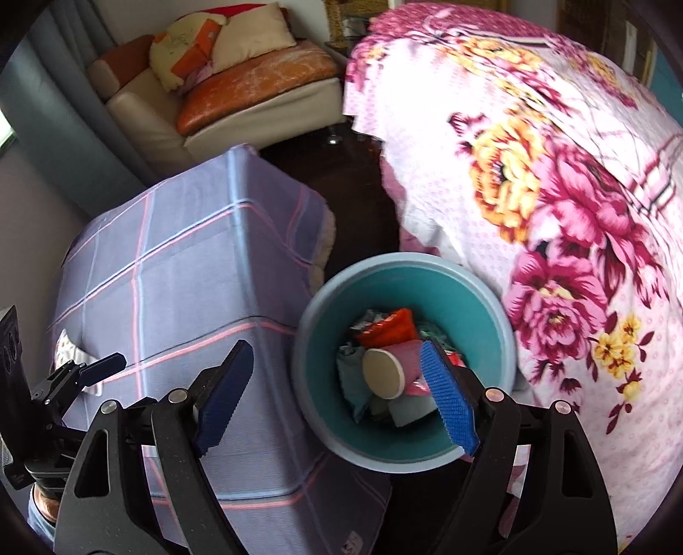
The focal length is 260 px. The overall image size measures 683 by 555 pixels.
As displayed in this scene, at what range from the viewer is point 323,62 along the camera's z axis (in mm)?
723

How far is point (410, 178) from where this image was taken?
37.3 centimetres

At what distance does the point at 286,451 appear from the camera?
180 millimetres

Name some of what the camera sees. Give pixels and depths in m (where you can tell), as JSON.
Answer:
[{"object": "cream sofa", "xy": [238, 103], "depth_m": 0.730}, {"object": "pink floral sheet", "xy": [556, 171]}]

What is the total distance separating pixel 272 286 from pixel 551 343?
0.295 meters

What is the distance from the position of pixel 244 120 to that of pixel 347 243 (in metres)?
0.598

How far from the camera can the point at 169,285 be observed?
0.264 metres

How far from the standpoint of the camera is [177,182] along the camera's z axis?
1.179ft

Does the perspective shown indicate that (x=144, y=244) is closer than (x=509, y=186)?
No

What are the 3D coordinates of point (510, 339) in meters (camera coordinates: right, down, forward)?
(0.177, 0.065, 0.221)

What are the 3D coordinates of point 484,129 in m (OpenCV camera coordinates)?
(0.156, -0.155, 0.215)

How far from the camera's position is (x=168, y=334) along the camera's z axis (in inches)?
9.29

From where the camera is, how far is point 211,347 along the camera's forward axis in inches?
8.71

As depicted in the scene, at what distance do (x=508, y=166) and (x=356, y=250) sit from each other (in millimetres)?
707

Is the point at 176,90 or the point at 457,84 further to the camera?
the point at 176,90

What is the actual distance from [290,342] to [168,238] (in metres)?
0.218

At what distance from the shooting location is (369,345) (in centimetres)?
36.8

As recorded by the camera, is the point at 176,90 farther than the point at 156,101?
Yes
